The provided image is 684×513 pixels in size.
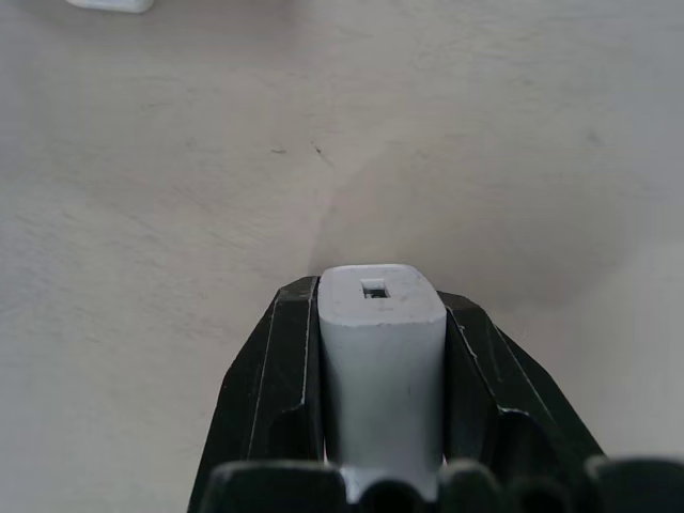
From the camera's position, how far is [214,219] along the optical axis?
95 mm

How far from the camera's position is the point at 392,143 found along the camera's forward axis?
8.9cm

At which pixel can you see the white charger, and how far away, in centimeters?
[383, 321], 7.0 centimeters

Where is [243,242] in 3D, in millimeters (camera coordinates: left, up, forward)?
(21, 3, 97)

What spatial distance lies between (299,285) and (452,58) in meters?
0.055

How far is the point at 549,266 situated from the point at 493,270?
14 mm

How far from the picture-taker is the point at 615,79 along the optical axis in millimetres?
87

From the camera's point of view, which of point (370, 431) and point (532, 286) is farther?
point (532, 286)

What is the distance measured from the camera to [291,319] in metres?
0.075

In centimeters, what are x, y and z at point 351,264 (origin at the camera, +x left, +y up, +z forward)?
(-0.3, -0.2, 9.7)

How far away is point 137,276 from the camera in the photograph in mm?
100

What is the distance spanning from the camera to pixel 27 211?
95 mm

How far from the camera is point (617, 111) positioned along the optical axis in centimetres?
8.9

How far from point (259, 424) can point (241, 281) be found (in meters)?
0.047

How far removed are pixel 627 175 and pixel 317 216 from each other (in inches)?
2.76

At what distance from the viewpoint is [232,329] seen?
0.105m
